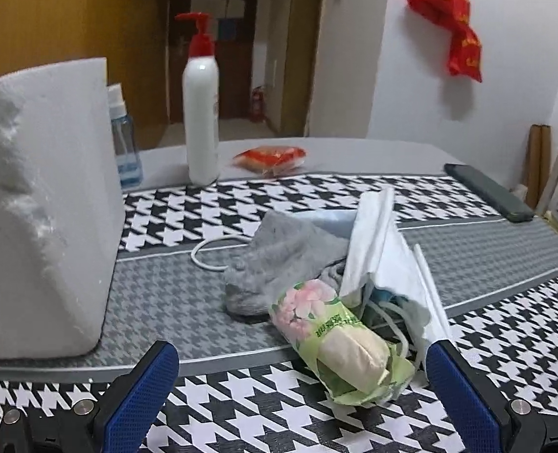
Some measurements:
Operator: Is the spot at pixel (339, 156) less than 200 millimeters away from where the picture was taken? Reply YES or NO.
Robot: NO
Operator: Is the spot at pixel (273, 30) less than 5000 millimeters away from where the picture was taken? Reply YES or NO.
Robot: YES
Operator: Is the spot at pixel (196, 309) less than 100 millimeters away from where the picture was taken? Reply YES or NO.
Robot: NO
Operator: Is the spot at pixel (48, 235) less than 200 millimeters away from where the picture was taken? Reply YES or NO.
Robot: YES
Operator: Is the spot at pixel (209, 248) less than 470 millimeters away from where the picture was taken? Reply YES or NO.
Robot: YES
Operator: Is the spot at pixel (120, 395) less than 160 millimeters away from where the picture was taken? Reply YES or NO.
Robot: YES
